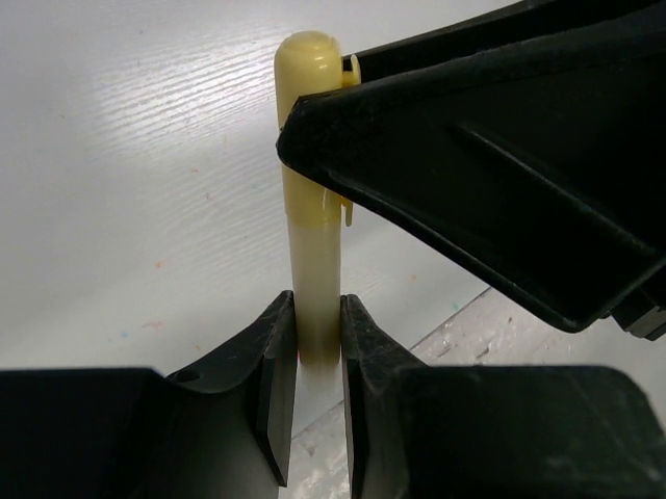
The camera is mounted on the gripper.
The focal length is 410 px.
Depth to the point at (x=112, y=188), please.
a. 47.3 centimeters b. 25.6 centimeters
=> b
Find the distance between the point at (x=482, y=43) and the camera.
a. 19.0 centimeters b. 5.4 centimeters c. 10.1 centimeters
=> c
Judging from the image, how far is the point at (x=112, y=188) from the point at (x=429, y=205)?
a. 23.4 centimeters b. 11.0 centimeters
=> a
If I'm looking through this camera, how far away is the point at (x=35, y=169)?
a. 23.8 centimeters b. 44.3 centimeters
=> a
